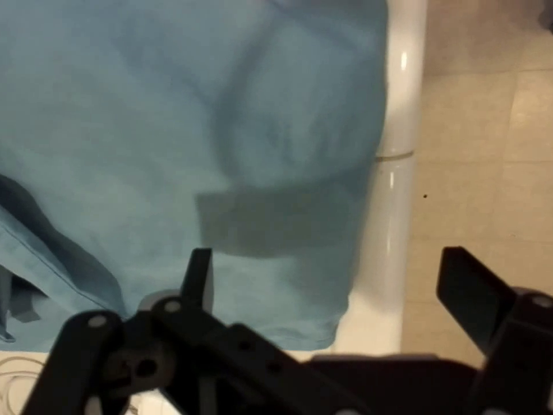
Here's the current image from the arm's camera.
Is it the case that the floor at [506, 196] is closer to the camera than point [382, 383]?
nope

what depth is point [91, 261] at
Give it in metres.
0.232 m

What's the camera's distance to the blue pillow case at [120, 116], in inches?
6.5 in

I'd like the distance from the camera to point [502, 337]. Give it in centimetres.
9.6 cm

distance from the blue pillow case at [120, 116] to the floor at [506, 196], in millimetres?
1098 mm

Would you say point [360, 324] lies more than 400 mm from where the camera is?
nope

